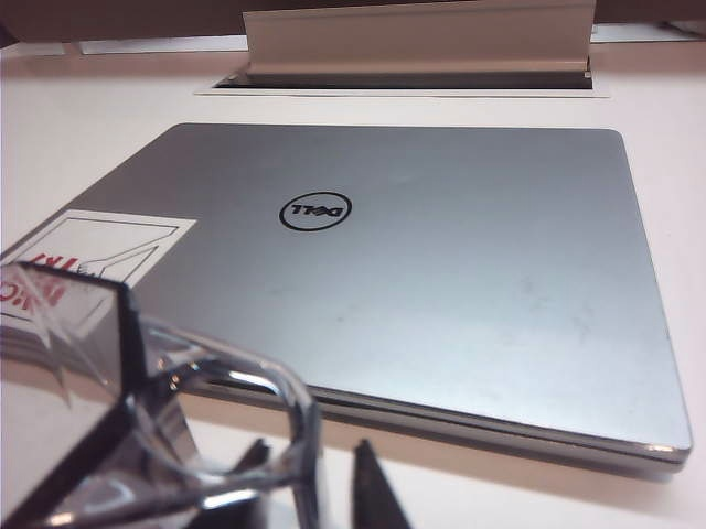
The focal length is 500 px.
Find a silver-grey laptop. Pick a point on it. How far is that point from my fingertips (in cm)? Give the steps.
Where the fingertips would meet: pixel (312, 458), depth ≈ 9.6 cm
Silver-grey laptop: pixel (452, 280), depth ≈ 21.8 cm
Ahead = object depth - fingertip depth = 21.8 - 9.6 = 12.2 cm
Right of the fingertips ≈ 5.0 cm
Down from the fingertips ≈ -3.0 cm
Straight-line distance = sqrt(ahead^2 + right^2 + down^2) = sqrt(12.2^2 + 5.0^2 + (-3.0)^2) = 13.5 cm
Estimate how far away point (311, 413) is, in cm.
18.5
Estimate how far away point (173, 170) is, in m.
0.334
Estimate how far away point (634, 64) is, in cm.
45.8
